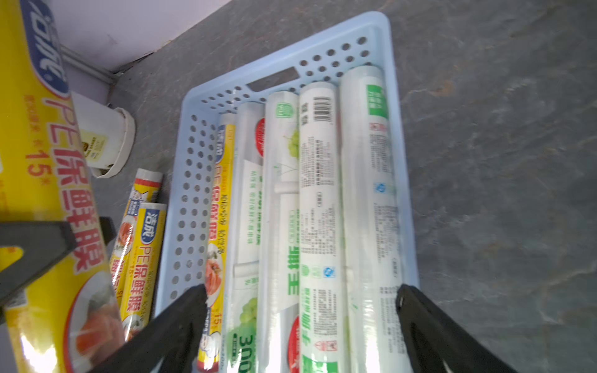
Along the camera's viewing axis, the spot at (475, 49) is 212 mm out.
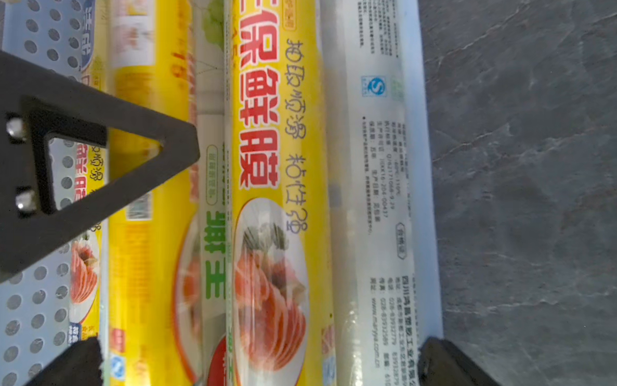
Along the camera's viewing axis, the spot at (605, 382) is 165 mm out.
